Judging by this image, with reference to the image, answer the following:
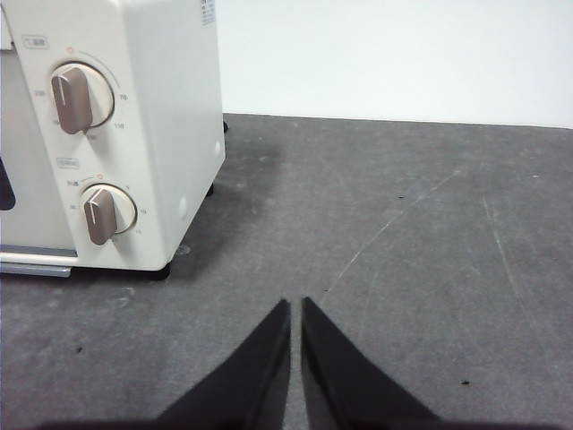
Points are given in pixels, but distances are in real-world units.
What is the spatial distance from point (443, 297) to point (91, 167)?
0.27m

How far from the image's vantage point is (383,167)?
52.8 cm

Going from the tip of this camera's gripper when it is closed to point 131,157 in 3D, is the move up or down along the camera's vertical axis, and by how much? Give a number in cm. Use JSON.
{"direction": "up", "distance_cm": 6.4}

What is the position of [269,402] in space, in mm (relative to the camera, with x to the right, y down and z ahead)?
(-5, 38, 80)

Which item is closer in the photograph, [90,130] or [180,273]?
[90,130]

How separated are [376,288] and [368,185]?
0.18 meters

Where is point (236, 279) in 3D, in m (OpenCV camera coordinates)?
(-0.046, 0.053, 0.329)

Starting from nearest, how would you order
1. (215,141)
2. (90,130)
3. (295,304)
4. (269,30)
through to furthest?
(90,130)
(295,304)
(215,141)
(269,30)

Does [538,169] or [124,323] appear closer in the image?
[124,323]

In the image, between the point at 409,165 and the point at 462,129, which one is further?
the point at 462,129

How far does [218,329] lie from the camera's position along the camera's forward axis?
28.2 centimetres

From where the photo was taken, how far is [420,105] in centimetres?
68.5

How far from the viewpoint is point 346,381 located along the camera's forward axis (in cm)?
7.6

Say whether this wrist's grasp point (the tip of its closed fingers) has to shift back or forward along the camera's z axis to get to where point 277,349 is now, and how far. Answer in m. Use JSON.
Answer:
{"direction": "back", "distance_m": 0.034}

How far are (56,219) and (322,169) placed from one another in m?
0.32

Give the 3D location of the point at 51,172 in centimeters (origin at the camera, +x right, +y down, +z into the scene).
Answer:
(-15.4, -2.6, 25.9)

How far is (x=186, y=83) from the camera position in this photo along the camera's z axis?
306 millimetres

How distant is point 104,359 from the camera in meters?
0.26

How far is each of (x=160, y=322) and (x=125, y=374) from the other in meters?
0.04

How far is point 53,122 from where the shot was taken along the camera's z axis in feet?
0.78

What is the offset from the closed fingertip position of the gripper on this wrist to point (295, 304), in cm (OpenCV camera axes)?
(0.0, 3.9, 18.3)

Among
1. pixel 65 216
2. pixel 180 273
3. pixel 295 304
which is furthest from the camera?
pixel 180 273

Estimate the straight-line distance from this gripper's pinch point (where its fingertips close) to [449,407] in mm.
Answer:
166

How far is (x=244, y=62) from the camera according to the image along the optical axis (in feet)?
2.19

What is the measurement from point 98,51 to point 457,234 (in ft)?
1.10

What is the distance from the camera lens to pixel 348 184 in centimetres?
48.3

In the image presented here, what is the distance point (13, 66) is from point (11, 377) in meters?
0.18
